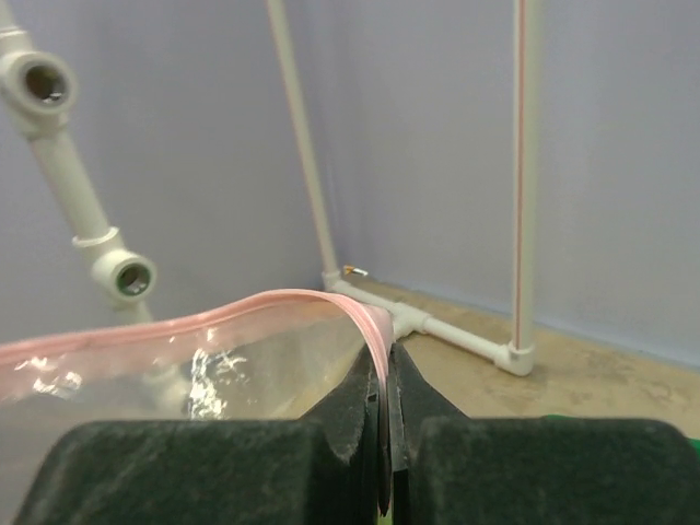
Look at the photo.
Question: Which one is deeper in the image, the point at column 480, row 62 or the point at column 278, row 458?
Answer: the point at column 480, row 62

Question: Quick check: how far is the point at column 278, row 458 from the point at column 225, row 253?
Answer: roughly 0.745 meters

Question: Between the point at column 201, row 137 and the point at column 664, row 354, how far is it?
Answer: roughly 0.726 meters

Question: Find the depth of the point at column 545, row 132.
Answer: roughly 0.621 meters

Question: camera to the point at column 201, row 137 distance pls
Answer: roughly 0.688 meters

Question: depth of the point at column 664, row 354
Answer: roughly 0.637 meters

